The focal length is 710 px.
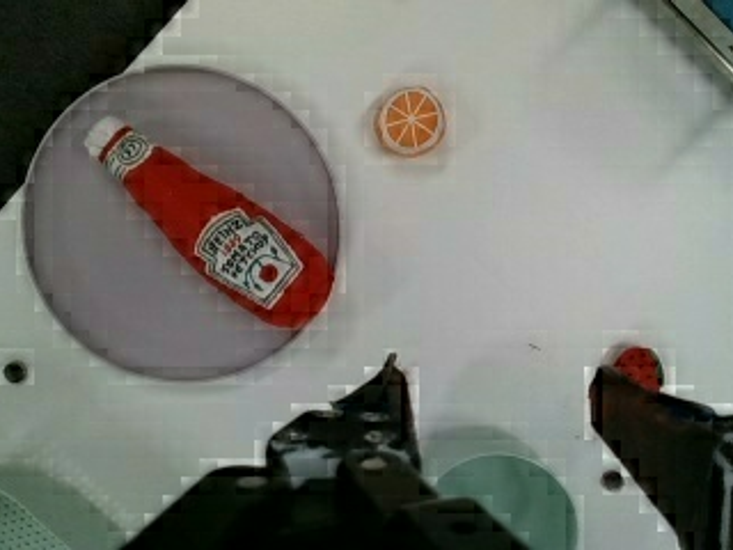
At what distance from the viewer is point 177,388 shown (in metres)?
0.546

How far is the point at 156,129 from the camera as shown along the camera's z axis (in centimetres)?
53.1

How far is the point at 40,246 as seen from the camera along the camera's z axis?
537 mm

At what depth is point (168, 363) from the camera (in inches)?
21.40

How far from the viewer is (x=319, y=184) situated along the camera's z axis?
21.17 inches

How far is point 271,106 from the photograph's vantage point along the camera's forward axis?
0.535 m

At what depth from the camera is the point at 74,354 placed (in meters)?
0.546

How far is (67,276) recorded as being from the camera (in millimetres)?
539

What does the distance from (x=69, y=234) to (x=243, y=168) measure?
0.142 m

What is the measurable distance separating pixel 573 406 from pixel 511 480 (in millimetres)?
75

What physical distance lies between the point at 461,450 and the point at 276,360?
16.0 centimetres

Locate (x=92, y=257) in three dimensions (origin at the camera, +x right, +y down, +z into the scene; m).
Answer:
(-0.210, -0.013, 0.539)

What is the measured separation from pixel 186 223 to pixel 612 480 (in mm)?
380

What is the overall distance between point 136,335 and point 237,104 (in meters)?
0.194

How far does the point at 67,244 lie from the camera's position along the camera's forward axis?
0.537 m

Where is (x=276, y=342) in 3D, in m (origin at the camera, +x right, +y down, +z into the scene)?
(-0.070, 0.052, 0.541)

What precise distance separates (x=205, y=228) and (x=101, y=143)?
0.349ft

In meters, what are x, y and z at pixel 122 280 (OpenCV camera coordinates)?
(-0.188, 0.005, 0.541)
